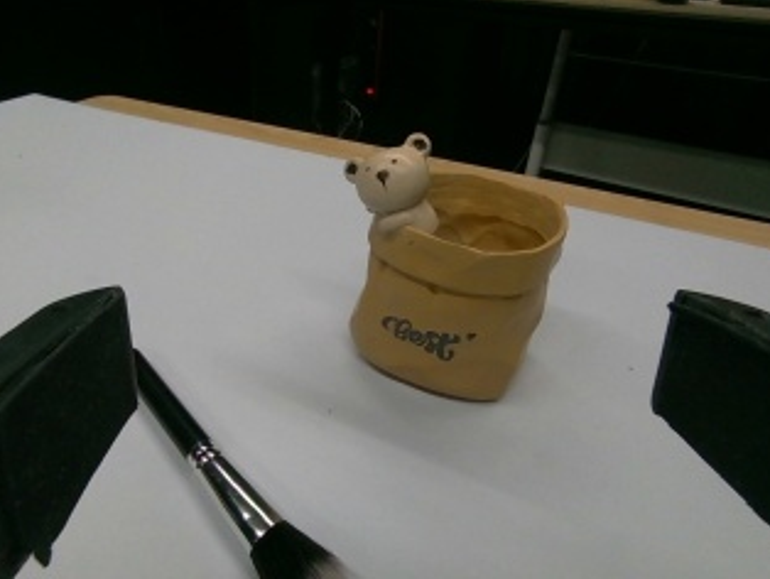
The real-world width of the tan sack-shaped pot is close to 0.072 metres.
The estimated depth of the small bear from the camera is 0.191 metres.
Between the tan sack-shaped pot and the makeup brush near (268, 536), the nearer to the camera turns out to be the makeup brush.
